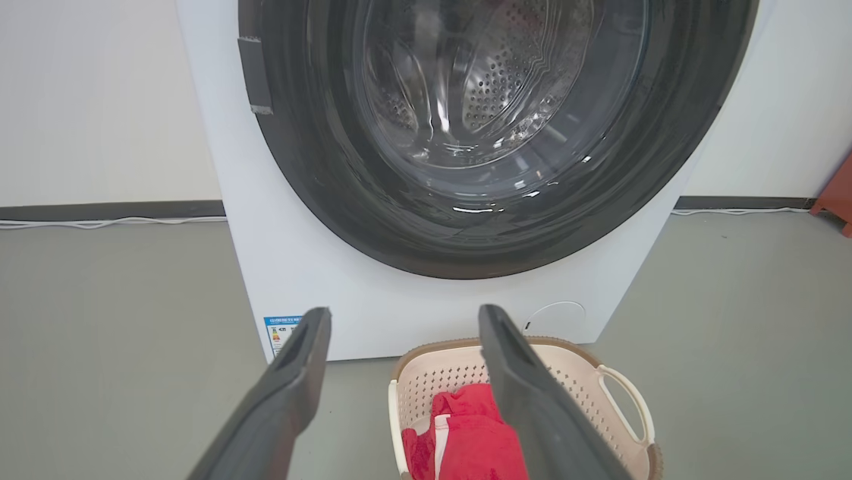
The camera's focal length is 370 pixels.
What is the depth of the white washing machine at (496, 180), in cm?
46.4
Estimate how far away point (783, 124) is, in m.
0.981
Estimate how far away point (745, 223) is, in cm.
109.3
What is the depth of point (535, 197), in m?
0.459
